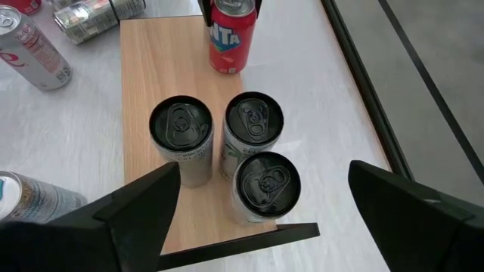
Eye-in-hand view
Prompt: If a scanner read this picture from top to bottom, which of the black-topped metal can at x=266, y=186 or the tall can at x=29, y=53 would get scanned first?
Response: the tall can

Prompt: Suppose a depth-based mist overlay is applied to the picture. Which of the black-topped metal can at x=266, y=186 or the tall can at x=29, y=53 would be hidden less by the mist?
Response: the black-topped metal can

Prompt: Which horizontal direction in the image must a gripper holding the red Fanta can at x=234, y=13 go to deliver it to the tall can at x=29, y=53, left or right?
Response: left

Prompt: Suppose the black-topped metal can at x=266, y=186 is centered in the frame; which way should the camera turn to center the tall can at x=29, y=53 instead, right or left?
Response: left

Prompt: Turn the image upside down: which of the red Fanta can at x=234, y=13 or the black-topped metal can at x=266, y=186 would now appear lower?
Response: the red Fanta can

